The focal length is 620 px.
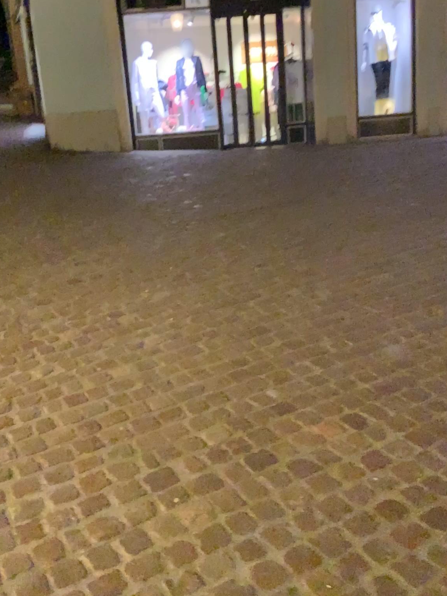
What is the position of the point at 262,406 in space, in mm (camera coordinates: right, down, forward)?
(153, 430, 2487)

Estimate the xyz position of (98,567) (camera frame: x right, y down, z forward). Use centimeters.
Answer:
(-34, 74, 174)

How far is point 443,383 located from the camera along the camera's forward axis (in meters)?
2.63

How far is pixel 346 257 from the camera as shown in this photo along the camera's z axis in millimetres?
4195

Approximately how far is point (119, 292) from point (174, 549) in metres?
2.08

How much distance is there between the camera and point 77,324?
3.24 metres

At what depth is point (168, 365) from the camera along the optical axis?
2809mm

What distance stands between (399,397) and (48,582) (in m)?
1.49

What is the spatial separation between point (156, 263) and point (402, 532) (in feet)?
8.83

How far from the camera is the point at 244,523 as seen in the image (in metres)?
1.88

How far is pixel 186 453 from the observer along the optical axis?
7.25ft

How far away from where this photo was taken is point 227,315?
3306mm

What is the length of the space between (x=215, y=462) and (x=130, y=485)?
30 centimetres

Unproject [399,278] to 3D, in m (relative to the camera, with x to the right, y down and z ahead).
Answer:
(1.08, -0.12, 3.79)

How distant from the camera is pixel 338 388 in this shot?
260cm

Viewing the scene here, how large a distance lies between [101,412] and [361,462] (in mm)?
1010

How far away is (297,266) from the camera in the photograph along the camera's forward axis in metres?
4.05
